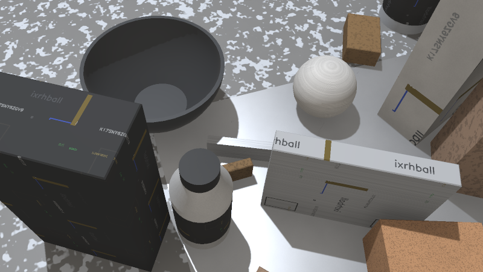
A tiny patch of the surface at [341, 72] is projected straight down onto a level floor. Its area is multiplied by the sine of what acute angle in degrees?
68°
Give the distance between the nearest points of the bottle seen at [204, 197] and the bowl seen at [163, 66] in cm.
4.9 centimetres
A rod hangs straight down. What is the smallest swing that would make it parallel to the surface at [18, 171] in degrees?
0°
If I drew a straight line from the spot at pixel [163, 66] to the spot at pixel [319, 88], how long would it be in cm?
17.8 centimetres
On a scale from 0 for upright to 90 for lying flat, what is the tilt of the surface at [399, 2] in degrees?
0°
